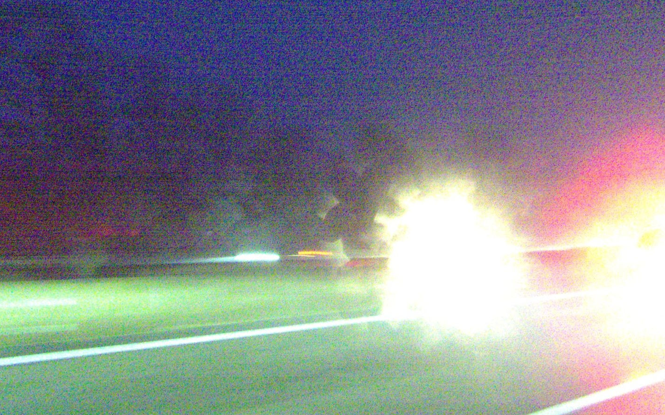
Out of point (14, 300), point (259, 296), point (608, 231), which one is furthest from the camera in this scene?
point (608, 231)

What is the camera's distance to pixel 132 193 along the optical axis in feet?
118

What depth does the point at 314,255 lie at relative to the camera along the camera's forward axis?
11991mm

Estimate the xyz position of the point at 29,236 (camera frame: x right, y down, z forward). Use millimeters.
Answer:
(-22720, 2040, 32753)

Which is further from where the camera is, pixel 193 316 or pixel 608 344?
pixel 193 316

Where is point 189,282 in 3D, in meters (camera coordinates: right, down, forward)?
(-2.29, 1.15, 7.15)

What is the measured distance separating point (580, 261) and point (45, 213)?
35566 millimetres

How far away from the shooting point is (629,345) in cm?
611

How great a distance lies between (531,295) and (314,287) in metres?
5.47

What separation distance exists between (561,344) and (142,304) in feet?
19.2

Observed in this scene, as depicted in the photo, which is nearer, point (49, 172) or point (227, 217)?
point (49, 172)

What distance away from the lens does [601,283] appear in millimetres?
9378

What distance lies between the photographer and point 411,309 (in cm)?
853

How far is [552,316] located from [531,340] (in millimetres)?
2077

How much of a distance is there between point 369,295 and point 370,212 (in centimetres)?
5869

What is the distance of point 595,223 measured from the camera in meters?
8.52

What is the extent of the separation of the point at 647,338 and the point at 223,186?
184 feet

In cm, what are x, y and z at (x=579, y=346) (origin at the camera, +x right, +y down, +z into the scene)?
(311, 171, 599)

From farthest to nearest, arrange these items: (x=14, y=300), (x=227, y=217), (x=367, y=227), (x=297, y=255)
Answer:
(x=367, y=227) → (x=227, y=217) → (x=297, y=255) → (x=14, y=300)

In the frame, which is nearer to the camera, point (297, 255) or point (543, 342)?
point (543, 342)

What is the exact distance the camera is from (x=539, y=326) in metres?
7.01

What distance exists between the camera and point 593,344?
19.9 ft

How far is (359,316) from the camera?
26.2 feet
